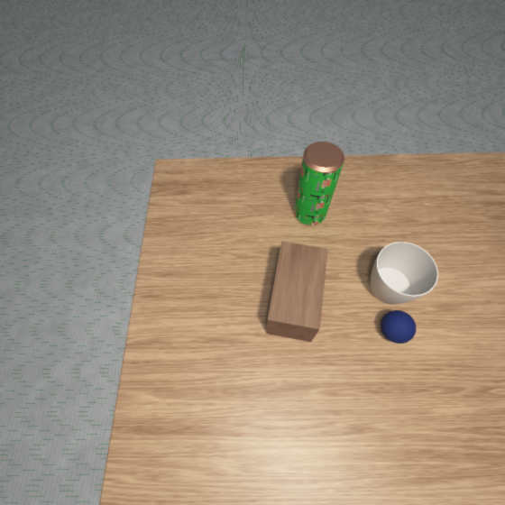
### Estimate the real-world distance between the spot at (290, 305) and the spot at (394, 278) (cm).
18.1

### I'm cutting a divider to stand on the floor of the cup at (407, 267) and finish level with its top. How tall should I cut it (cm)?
5.9

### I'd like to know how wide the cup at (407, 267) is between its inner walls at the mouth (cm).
7.4

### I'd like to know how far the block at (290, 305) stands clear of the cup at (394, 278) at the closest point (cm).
6.4

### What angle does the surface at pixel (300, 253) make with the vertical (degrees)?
90

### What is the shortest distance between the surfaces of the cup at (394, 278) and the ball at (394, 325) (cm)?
1.0

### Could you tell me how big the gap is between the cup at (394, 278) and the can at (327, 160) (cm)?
10.3

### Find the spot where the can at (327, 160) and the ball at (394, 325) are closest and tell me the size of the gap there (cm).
17.0

